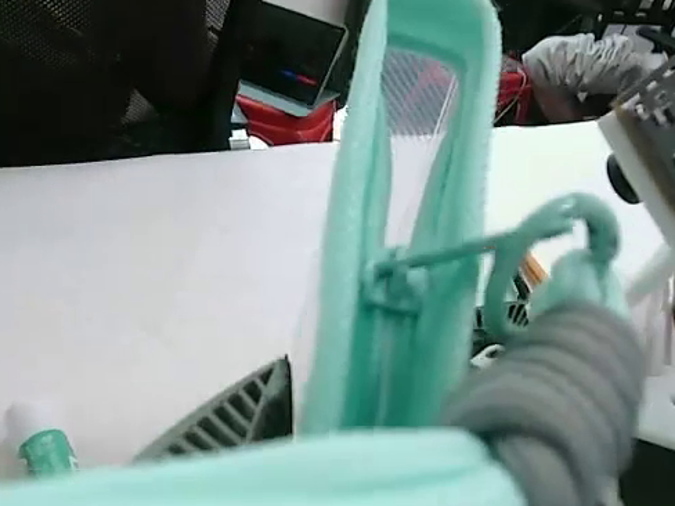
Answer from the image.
<question>Which is closer to the camera if you compare the surface at (275, 216) and the surface at (93, 357)?</question>
<answer>The surface at (93, 357)</answer>
<question>Could you estimate how far the surface at (121, 343) is from the camera in metres?</question>
<answer>0.331m</answer>
<question>Please determine how far apart the surface at (235, 264) and the surface at (134, 221) are. [metres]</question>
<answer>0.080m</answer>
<question>Between the surface at (187, 169) and the surface at (235, 264), which is nearer the lens?</question>
<answer>The surface at (235, 264)</answer>
<question>Checking: how far is the surface at (197, 220) from my camera right now in metres?</question>
<answer>0.421m</answer>
<question>Estimate the camera's range to the surface at (134, 221). [metres]</question>
<answer>0.413m</answer>
<question>Not the pixel distance, the real one: how far is the surface at (197, 220) from the surface at (93, 357) in metres?</question>
<answer>0.128m</answer>
